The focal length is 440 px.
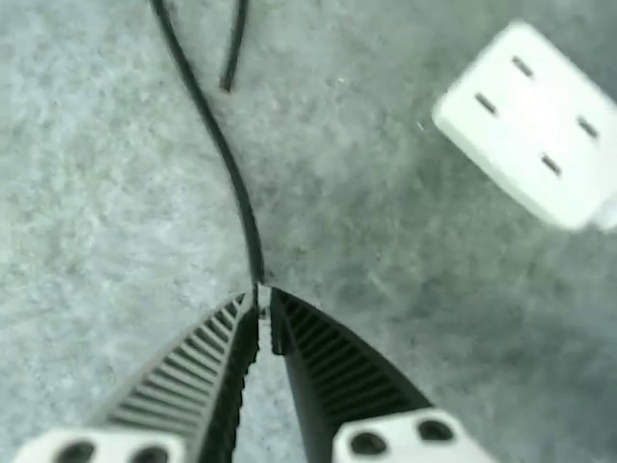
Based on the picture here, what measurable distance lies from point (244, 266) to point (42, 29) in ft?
0.38

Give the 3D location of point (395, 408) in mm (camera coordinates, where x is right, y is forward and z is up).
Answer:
(17, 80, -33)

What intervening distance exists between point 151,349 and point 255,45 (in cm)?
10.5

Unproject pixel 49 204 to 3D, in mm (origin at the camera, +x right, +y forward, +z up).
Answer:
(-90, 159, 7)

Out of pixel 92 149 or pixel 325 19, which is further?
pixel 92 149

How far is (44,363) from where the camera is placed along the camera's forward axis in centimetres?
15.9

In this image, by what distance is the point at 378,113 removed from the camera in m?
0.13

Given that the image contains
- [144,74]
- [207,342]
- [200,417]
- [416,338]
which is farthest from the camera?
[144,74]

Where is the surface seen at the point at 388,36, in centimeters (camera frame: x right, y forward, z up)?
(2.6, 12.9, 5.5)

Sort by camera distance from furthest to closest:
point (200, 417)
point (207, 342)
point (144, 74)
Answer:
point (144, 74) > point (207, 342) > point (200, 417)

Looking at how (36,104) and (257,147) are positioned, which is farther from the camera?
(36,104)

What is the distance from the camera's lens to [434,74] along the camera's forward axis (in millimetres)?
126

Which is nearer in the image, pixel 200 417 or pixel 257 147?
pixel 200 417

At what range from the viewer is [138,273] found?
150 mm

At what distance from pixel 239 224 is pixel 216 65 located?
52 mm

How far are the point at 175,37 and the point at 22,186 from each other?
7.9 cm

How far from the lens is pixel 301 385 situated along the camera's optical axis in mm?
90

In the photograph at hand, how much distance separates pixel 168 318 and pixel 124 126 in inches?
2.64

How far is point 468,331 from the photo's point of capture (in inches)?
4.89

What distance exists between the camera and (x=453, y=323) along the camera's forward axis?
12.5 centimetres

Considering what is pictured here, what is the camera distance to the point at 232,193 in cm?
14.2

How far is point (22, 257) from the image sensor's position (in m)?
0.16

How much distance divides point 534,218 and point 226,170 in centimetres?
9.2
